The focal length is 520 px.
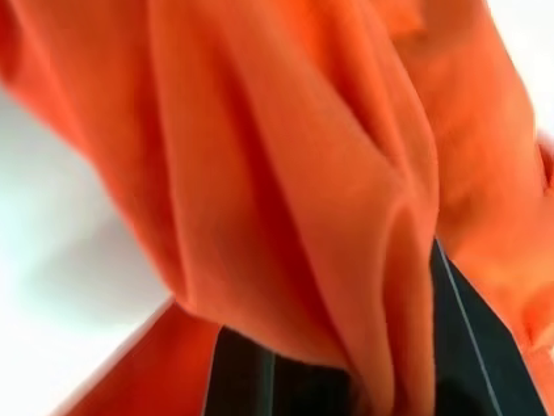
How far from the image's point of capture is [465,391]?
0.06m

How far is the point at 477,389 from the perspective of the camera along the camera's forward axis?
2.32 inches

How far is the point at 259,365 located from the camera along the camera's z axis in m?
0.06

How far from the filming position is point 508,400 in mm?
58
